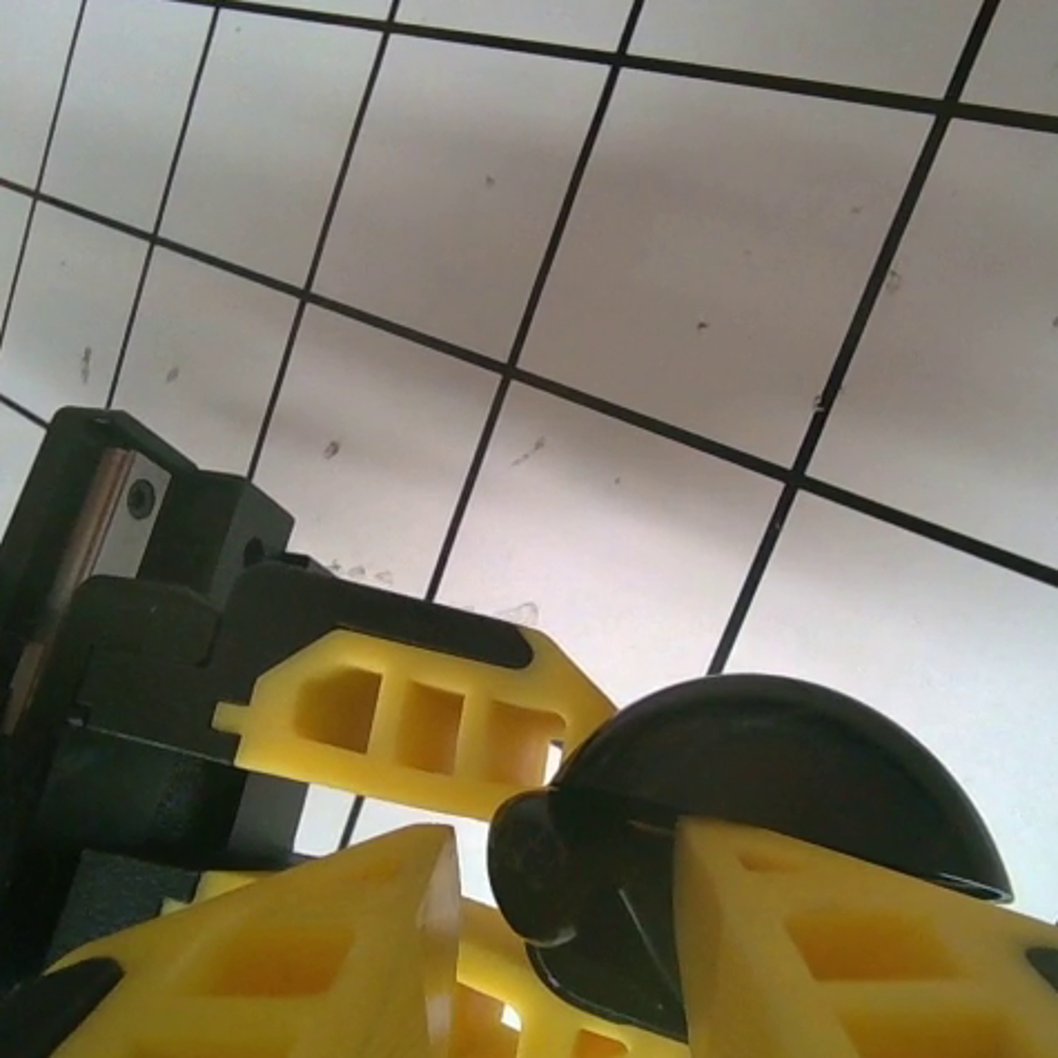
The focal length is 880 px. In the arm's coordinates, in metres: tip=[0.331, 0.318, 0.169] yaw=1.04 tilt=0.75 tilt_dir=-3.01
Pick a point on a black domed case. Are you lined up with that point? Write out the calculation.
Black domed case: at (780, 778)
Going straight down, the gripper lands at: (564, 866)
Error right in the picture ≈ 0.022 m
Error up in the picture ≈ 0.010 m
Picture right, in the arm's axes = (cos(yaw), sin(yaw)) = (cos(1.04), sin(1.04)) = (0.506, 0.862)
Picture up, in the arm's axes = (-sin(yaw), cos(yaw)) = (-0.862, 0.506)
Move = error right × picture right + error up × picture up = 0.022 × (0.506, 0.862) + 0.010 × (-0.862, 0.506) = (0.003, 0.024) m
Target = tip + move = (0.331, 0.318) + (0.003, 0.024) = (0.334, 0.342) m
Distance to move = √(0.003² + 0.024²) = 0.024 m
Lined up (within 0.02 m)? 0.024 ≥ 0.02, so no
